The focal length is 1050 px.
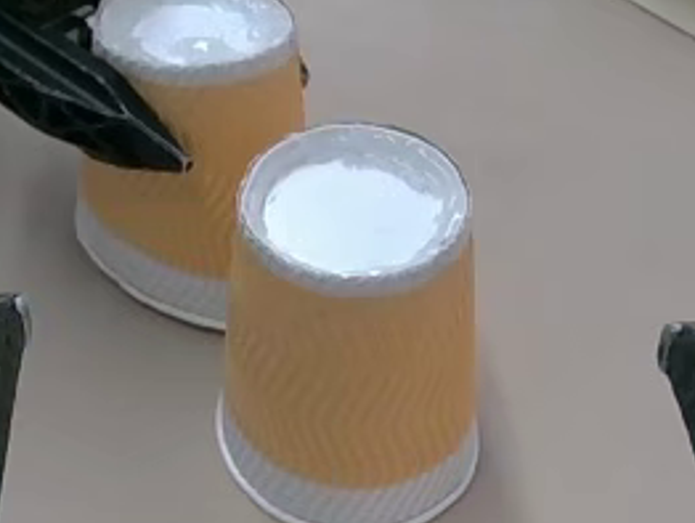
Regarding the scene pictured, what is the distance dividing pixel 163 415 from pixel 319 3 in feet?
0.716

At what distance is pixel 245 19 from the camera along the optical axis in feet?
0.925

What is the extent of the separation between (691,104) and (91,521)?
0.869 ft

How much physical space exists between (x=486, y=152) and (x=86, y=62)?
0.517ft

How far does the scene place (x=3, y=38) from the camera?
0.278 m

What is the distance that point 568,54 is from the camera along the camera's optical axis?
418 millimetres

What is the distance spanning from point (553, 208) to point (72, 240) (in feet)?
0.518

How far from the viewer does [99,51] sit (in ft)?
0.886

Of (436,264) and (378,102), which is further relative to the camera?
(378,102)

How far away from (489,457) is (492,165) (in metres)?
0.123

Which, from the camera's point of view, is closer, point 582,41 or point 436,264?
point 436,264

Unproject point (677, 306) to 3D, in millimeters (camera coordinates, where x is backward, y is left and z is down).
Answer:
(-323, -99, 14)

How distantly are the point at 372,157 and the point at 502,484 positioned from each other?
3.71 inches

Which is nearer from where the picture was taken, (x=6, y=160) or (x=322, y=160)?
(x=322, y=160)

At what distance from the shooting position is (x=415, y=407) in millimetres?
246

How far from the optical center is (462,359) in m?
0.251

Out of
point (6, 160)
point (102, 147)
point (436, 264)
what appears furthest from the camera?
point (6, 160)

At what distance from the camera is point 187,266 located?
0.975 ft

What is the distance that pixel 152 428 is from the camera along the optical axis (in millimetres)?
284

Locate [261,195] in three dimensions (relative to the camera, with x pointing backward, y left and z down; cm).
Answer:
(-23.4, 2.0, -1.5)

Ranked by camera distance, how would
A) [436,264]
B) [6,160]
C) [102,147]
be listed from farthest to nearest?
[6,160], [102,147], [436,264]

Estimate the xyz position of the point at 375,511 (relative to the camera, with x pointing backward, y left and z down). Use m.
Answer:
(-0.262, -0.007, 0.062)

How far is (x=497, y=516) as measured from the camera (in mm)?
268
